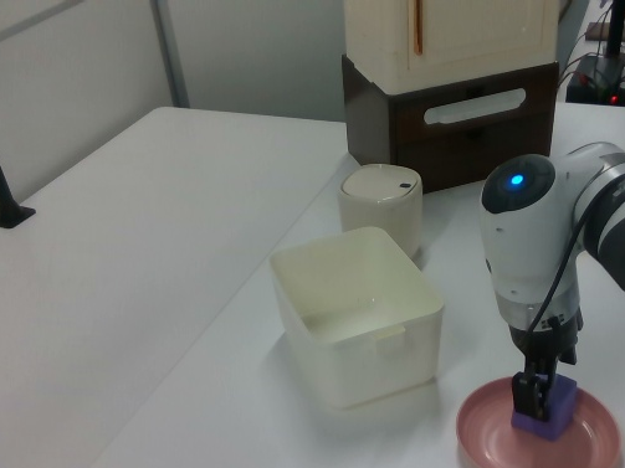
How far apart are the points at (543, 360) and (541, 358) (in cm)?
1.3
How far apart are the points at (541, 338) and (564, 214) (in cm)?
16.3
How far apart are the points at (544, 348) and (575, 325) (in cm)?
4.5
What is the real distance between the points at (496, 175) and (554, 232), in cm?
7.8
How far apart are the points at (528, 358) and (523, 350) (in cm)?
1.1
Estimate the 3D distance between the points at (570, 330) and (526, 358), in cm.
6.1
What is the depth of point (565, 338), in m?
0.827
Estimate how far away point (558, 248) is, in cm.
72.2
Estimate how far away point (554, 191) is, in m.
0.688
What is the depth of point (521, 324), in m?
0.800
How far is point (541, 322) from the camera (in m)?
0.788
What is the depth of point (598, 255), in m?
0.722
